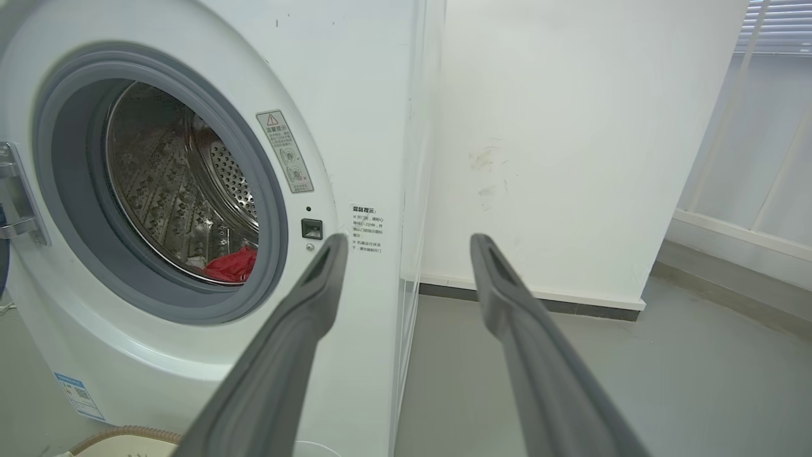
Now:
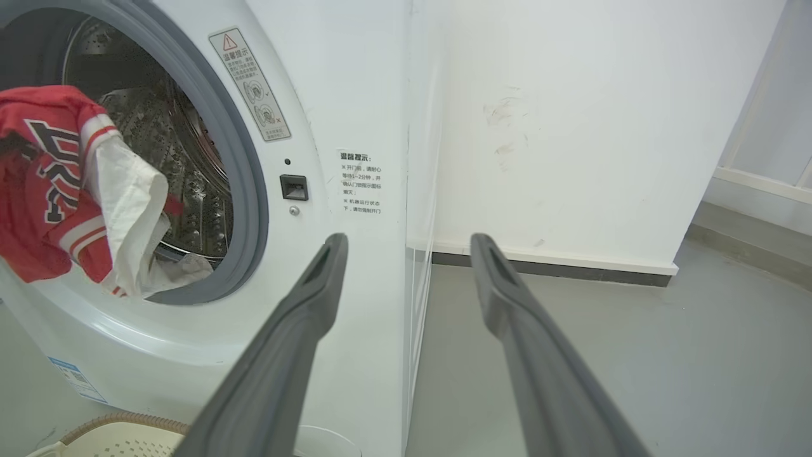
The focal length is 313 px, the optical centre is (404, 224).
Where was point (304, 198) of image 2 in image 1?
[320, 237]
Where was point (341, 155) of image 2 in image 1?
[353, 208]
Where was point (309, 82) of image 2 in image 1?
[334, 155]
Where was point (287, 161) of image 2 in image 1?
[308, 208]
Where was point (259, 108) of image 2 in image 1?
[290, 168]
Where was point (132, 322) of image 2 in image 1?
[146, 339]
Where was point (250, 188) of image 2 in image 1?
[275, 228]
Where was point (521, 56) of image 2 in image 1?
[501, 113]
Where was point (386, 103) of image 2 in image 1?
[390, 173]
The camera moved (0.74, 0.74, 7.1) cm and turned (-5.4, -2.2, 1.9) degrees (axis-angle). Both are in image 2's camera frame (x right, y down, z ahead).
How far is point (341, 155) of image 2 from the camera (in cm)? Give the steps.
Same point in image 1: (353, 208)
Lens distortion: small
Without the rotation = (353, 208) rotated by (5.4, 2.2, -1.9) degrees = (364, 180)
Parallax in y = 180 − 155 = 25 px
Pixels from centre = 180 − 224 = -44 px
Depth = (focal length × move down − pixels from centre × move ahead) ÷ parallax = (313 × 0.74 − (-44) × 7.1) ÷ 25 = (231.62 − (-312.4)) ÷ 25 = 544.02 ÷ 25 = 21.8 cm
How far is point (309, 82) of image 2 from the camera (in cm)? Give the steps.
Same point in image 1: (334, 155)
Lens distortion: small
Without the rotation = (334, 155) rotated by (5.4, 2.2, -1.9) degrees = (342, 126)
Parallax in y = 126 − 82 = 44 px
Pixels from centre = 126 − 224 = -98 px
Depth = (focal length × move down − pixels from centre × move ahead) ÷ parallax = (313 × 0.74 − (-98) × 7.1) ÷ 44 = (231.62 − (-695.8)) ÷ 44 = 927.42 ÷ 44 = 21.1 cm
